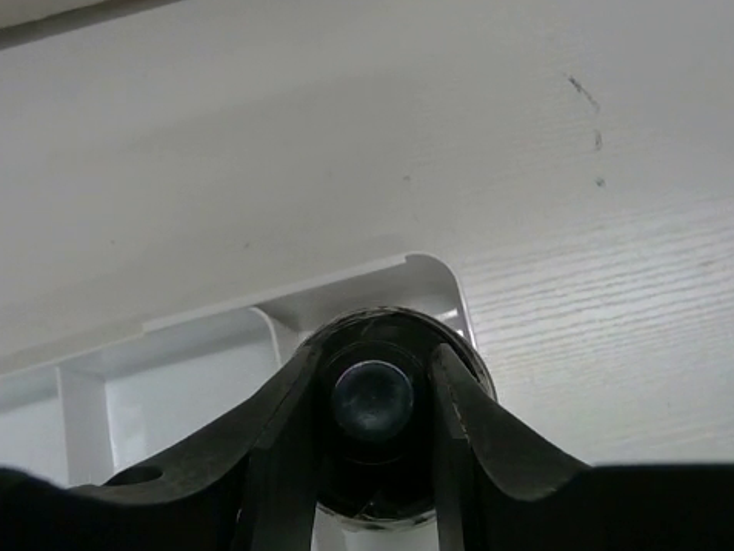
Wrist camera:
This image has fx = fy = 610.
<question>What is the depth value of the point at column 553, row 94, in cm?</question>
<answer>From the viewpoint of this photo, the point at column 553, row 94 is 29.8 centimeters away.</answer>
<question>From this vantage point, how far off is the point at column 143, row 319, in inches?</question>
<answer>The distance from the camera to the point at column 143, row 319 is 12.1 inches.</answer>
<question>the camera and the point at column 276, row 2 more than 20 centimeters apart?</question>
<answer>Yes</answer>
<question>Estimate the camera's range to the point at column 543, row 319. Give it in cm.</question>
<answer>Seen from the camera, the point at column 543, row 319 lies at a depth of 26.8 centimeters.</answer>
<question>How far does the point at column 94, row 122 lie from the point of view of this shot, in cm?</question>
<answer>The point at column 94, row 122 appears at a camera distance of 35.1 centimeters.</answer>
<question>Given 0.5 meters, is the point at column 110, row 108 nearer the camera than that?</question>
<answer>Yes</answer>
